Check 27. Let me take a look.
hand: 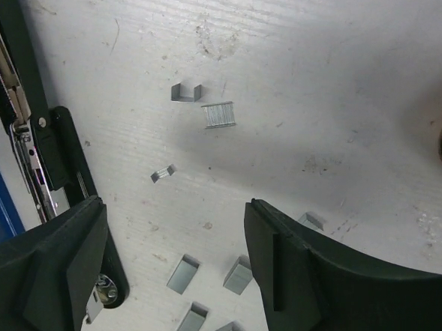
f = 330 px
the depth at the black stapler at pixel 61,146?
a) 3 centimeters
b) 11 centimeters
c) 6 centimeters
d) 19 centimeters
d) 19 centimeters
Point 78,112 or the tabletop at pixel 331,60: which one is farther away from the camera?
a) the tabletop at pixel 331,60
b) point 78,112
b) point 78,112
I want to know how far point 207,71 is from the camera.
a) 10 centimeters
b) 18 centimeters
b) 18 centimeters
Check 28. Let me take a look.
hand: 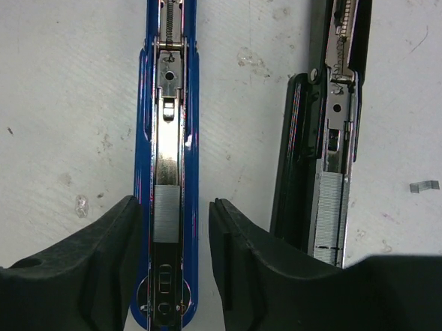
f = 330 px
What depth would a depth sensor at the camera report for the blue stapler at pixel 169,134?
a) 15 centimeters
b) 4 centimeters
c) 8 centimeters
a) 15 centimeters
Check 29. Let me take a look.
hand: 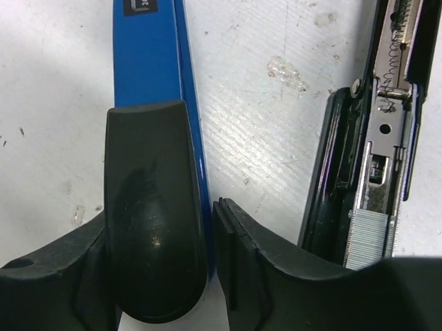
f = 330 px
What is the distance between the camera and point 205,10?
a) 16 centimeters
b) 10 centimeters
a) 16 centimeters
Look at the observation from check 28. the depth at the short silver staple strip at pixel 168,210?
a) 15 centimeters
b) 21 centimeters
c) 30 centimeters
a) 15 centimeters
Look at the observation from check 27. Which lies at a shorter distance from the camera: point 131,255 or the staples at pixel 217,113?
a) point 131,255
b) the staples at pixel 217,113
b) the staples at pixel 217,113
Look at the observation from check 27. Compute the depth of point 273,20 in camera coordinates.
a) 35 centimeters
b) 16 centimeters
b) 16 centimeters
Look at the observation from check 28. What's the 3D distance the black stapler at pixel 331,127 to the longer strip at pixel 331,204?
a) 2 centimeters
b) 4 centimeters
b) 4 centimeters
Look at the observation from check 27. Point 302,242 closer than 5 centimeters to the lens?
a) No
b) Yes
a) No
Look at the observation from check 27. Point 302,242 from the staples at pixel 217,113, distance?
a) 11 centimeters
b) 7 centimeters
a) 11 centimeters
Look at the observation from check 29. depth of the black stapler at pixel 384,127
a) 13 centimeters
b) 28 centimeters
a) 13 centimeters
